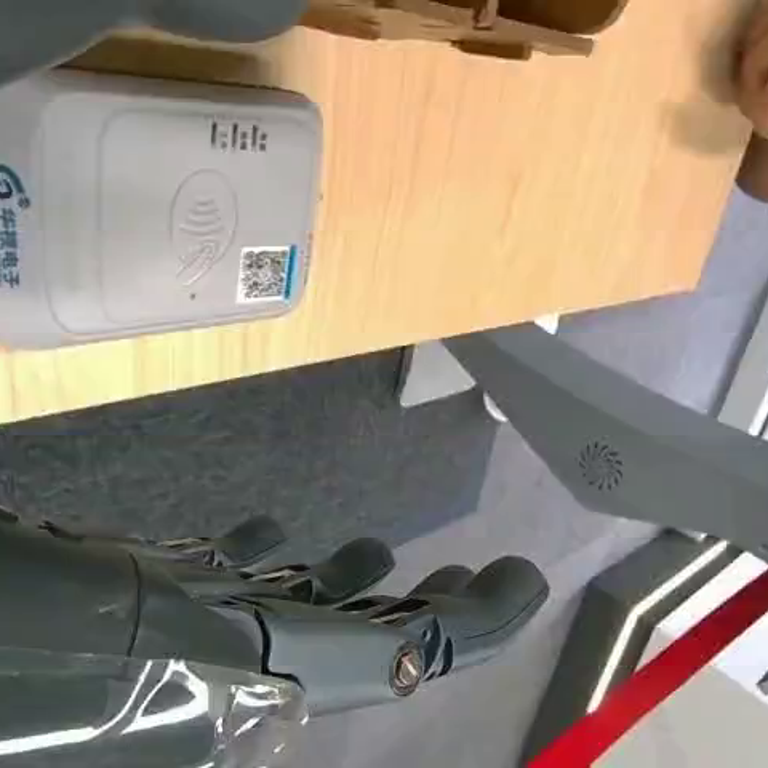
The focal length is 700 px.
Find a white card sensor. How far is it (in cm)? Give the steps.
Pixel: (133, 202)
Opposite edges: (124, 77), (157, 331)
Span in the image = sqrt((157 - 124)**2 + (331 - 77)**2) = 256 px
Real span ~ 8.7 cm
Depth = focal length * real span / span in the image = 700 * 8.7 / 256 = 23.8 cm
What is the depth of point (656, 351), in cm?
253.6
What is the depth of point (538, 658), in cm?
311.0
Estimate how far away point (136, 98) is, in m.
0.220
